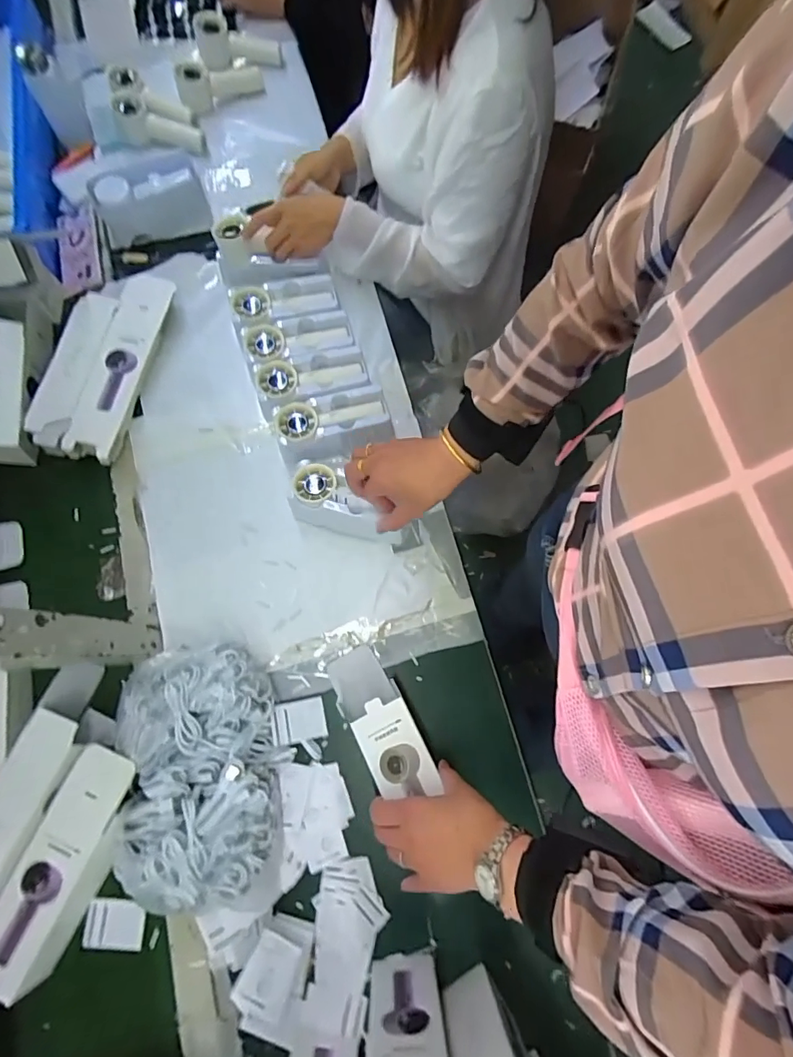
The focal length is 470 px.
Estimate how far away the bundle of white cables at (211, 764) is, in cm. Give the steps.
Opposite edges: (204, 648), (199, 913)
True size ≈ 30.6 cm
Size in pixels = √((204 − 199)² + (913 − 648)²) = 265 px
Depth = focal length × true size ÷ size in pixels = 470 × 30.6 ÷ 265 = 54.3 cm
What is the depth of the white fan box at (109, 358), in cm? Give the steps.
Opposite edges: (143, 274), (69, 458)
True size ≈ 29.0 cm
Size in pixels = √((143 − 69)² + (458 − 274)²) = 198 px
Depth = focal length × true size ÷ size in pixels = 470 × 29.0 ÷ 198 = 68.8 cm
